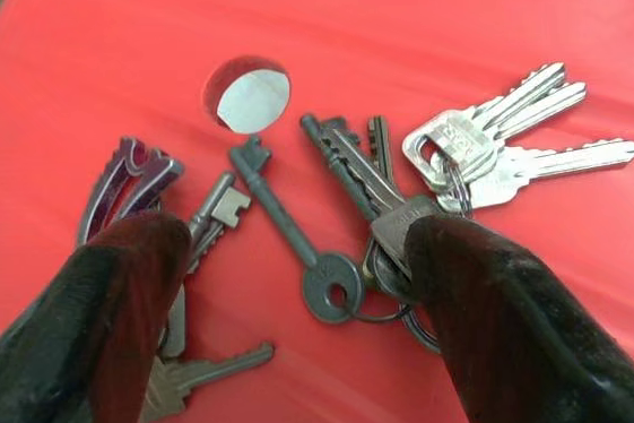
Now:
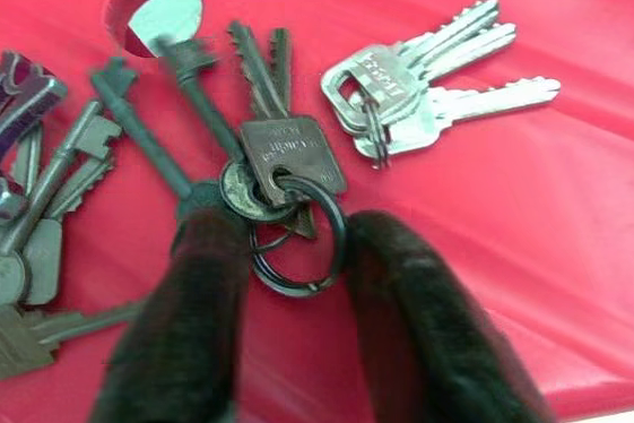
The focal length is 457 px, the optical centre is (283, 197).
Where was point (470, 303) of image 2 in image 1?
on the gripper
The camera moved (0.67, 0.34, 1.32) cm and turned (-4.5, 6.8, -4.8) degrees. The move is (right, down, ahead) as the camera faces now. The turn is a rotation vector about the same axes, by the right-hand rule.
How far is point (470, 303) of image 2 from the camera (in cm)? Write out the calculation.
In image 1: it moves with the camera, so can't triangulate
Depth ≈ 7.1 cm
